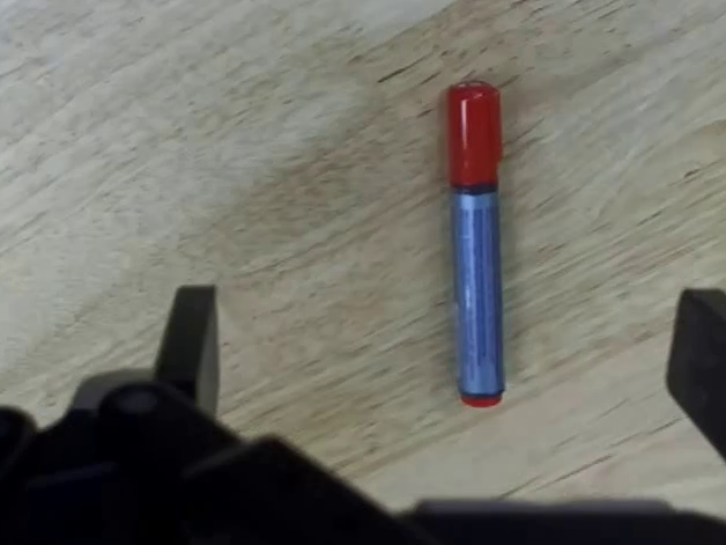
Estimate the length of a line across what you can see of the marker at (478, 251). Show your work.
True size ≈ 12.9 cm
Endpoints: (473, 81), (483, 406)
Size in pixels = √((483 - 473)² + (406 - 81)²) = 325 px
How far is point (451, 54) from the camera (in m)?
0.314
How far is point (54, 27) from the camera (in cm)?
31.2
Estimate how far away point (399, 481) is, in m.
0.370
